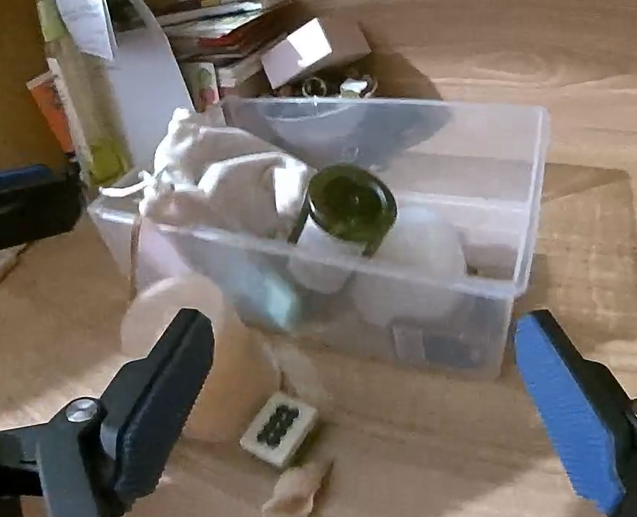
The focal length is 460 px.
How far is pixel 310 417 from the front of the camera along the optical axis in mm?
201

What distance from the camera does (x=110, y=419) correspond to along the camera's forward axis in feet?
0.245

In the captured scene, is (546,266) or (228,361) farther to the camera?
(546,266)

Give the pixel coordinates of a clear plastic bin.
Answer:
[525, 181]

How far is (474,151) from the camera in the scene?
293 mm

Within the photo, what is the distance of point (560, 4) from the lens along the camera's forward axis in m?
0.290

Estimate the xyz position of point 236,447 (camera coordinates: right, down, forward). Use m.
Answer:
(-0.042, 0.094, 0.213)

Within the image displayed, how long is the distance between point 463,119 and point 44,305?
1.163 feet

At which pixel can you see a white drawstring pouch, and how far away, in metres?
(221, 181), 0.218 metres

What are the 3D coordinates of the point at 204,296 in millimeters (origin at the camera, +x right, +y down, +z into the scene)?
(-51, 18, 202)

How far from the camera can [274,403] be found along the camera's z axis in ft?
0.692

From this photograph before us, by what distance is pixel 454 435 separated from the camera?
0.631ft

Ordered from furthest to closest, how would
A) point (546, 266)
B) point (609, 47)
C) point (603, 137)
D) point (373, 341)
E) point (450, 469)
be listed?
point (603, 137), point (609, 47), point (546, 266), point (373, 341), point (450, 469)

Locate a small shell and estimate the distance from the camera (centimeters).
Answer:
(299, 489), 17.6 centimeters

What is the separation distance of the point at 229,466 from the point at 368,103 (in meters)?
0.245

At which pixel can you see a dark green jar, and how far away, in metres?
(347, 211), 0.193 metres

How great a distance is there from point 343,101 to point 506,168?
0.125 meters

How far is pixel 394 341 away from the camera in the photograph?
220 mm

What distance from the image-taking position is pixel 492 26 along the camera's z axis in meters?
0.331

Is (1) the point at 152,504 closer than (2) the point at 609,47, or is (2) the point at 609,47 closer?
(1) the point at 152,504

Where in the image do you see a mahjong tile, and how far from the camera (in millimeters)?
(280,429), 199 millimeters

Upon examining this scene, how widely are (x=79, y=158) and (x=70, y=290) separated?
21.4 centimetres
